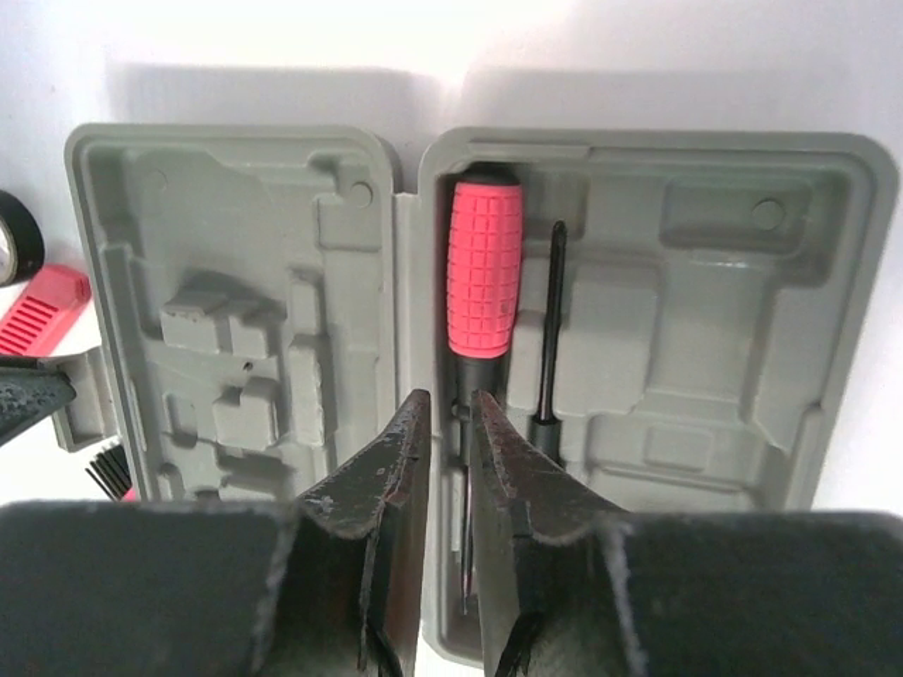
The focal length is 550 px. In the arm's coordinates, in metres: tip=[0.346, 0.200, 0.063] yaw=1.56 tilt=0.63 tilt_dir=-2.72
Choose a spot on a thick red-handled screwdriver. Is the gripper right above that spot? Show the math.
Thick red-handled screwdriver: pixel (487, 208)
Where the gripper would land: (477, 360)
Error right in the image ~ 0.002 m
Error up in the image ~ 0.048 m
Image right, in the arm's axes = (cos(yaw), sin(yaw)) = (cos(1.56), sin(1.56)) = (0.011, 1.000)
Image up, in the arm's axes = (-sin(yaw), cos(yaw)) = (-1.000, 0.011)
Move = error right * image right + error up * image up = 0.002 * (0.011, 1.000) + 0.048 * (-1.000, 0.011) = (-0.048, 0.003) m
Goal = tip + move = (0.346, 0.200) + (-0.048, 0.003) = (0.298, 0.203) m
Length of the move = sqrt((-0.048)**2 + 0.003**2) = 0.048 m
Lined up (within 0.02 m)? 0.048 >= 0.02, so no
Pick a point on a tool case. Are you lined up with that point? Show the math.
Tool case: pixel (268, 278)
Where the gripper would land: (477, 360)
Error right in the image ~ -0.083 m
Error up in the image ~ 0.019 m
Image right, in the arm's axes = (cos(yaw), sin(yaw)) = (cos(1.56), sin(1.56)) = (0.011, 1.000)
Image up, in the arm's axes = (-sin(yaw), cos(yaw)) = (-1.000, 0.011)
Move = error right * image right + error up * image up = -0.083 * (0.011, 1.000) + 0.019 * (-1.000, 0.011) = (-0.020, -0.083) m
Goal = tip + move = (0.346, 0.200) + (-0.020, -0.083) = (0.326, 0.117) m
Length of the move = sqrt((-0.020)**2 + (-0.083)**2) = 0.085 m
Lined up (within 0.02 m)? 0.085 >= 0.02, so no
